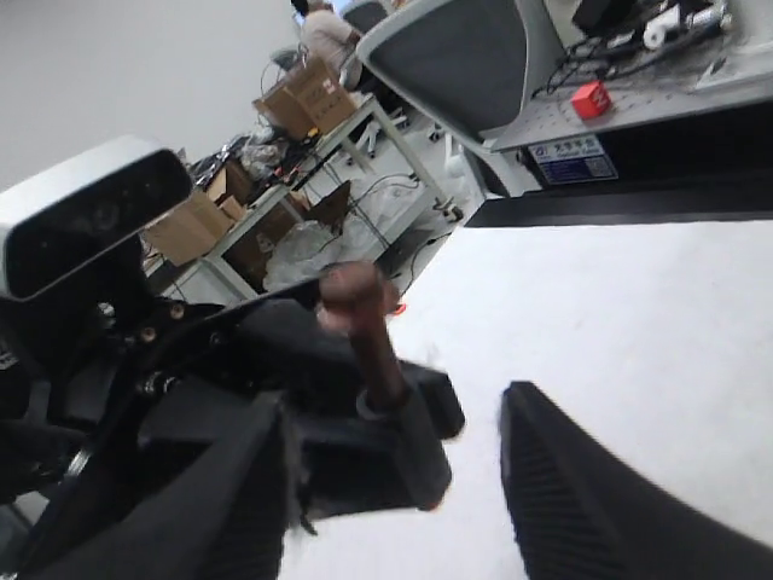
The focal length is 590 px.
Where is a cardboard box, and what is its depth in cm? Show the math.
Pixel: (197, 224)
Endpoints: (163, 254), (214, 203)
Span in the image = sqrt((214 - 163)^2 + (254 - 203)^2) = 72 px
True span ≈ 26.5 cm
Distance from the camera = focal length * true span / span in the image = 590 * 26.5 / 72 = 217.2 cm
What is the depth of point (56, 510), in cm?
16.9
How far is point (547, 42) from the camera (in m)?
1.135
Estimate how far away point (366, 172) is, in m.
3.204
